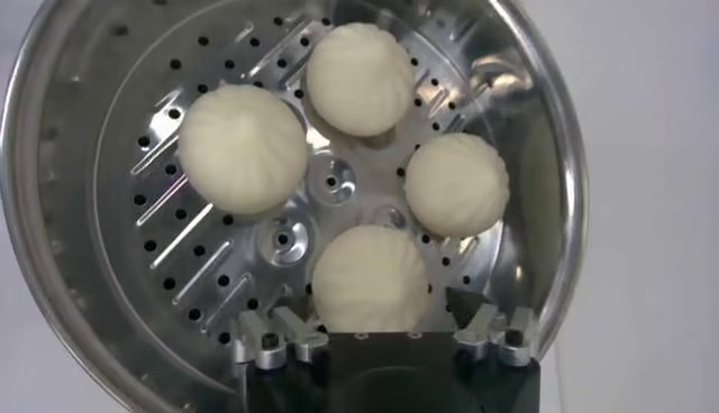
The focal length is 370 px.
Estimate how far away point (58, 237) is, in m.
0.162
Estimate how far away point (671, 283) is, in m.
0.348
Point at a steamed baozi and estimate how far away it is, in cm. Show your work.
Location: (244, 148)
Opposite edges: (205, 93), (280, 203)
Apparent span = √((280 - 205)² + (203 - 93)²) = 133 px
Physical span ≈ 7.4 cm
Depth = focal length · physical span / apparent span = 370 · 7.4 / 133 = 20.6 cm
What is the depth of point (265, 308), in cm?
23.0
